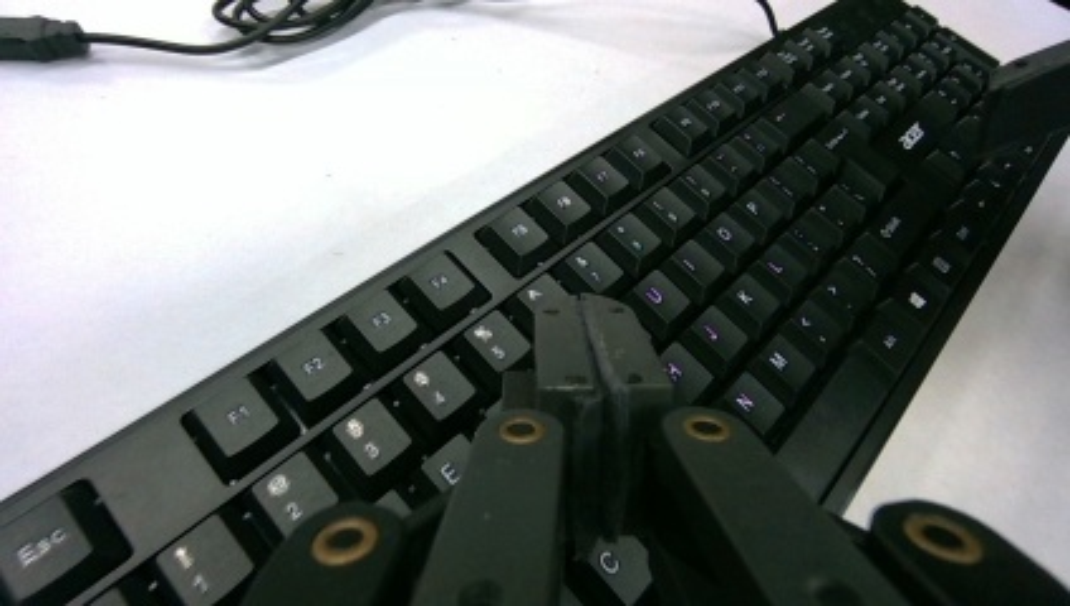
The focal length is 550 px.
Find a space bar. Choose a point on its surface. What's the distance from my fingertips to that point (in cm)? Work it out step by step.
Where the fingertips would meet: at (581, 339), depth ≈ 11.4 cm
Space bar: at (823, 440), depth ≈ 14.7 cm
Ahead = object depth - fingertip depth = 14.7 - 11.4 = 3.3 cm
Right of the fingertips ≈ 6.8 cm
Down from the fingertips ≈ 2.9 cm
Total distance = sqrt(ahead^2 + right^2 + down^2) = sqrt(3.3^2 + 6.8^2 + 2.9^2) = 8.1 cm
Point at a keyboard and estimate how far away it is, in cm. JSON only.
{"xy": [788, 218], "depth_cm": 18.9}
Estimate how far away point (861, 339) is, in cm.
16.7
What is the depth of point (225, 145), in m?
0.184
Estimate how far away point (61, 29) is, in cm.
18.3
